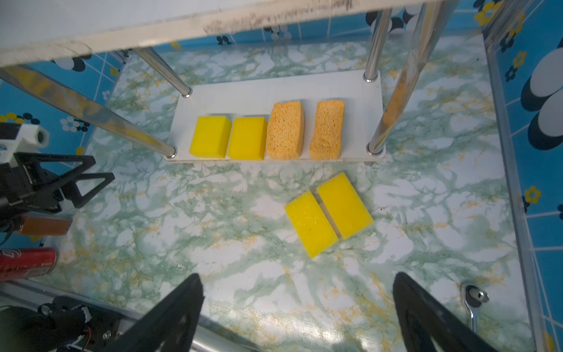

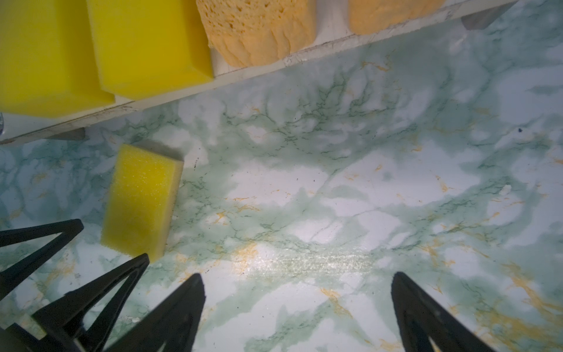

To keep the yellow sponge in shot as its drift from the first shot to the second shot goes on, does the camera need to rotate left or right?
left
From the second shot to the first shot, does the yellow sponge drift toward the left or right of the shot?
right
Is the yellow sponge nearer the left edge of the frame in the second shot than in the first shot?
yes
